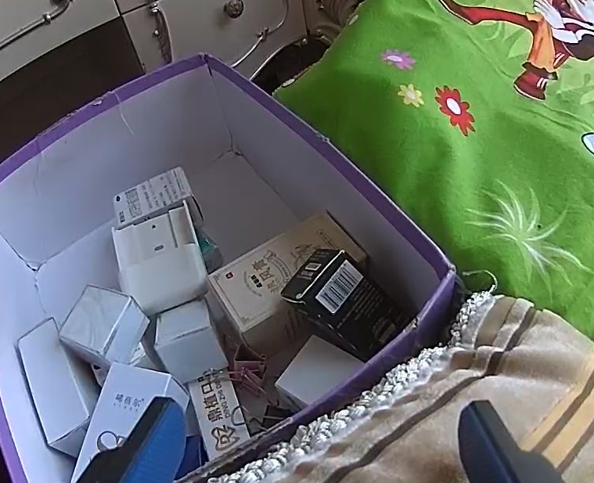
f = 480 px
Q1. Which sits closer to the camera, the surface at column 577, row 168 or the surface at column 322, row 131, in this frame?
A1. The surface at column 577, row 168

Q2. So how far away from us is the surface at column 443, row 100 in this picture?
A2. 28.6 cm

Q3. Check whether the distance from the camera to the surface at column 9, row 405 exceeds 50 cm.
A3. No

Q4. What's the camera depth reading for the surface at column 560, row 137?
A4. 27.1 cm

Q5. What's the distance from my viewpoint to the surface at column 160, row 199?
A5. 38.8 cm

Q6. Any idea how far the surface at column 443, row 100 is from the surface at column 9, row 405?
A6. 32.1 cm

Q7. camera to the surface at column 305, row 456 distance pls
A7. 14.0 cm

